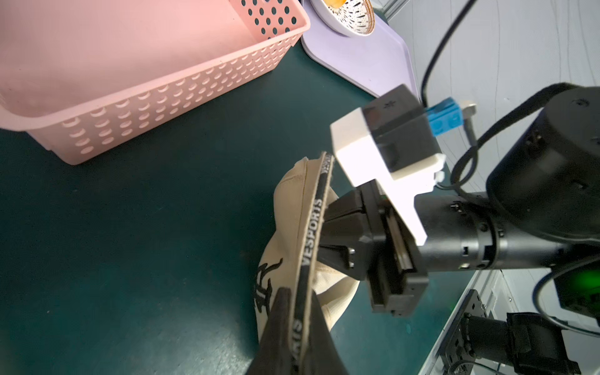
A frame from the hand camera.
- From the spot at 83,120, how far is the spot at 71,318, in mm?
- 132 mm.
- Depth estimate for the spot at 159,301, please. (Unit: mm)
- 179 mm.
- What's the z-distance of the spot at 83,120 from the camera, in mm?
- 130 mm.
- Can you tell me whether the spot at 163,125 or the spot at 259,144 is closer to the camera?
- The spot at 163,125.
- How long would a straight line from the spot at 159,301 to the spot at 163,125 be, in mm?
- 155 mm.
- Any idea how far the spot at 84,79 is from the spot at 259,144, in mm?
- 169 mm.
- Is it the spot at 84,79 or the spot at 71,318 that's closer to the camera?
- The spot at 71,318.
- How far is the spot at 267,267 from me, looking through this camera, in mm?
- 189 mm.
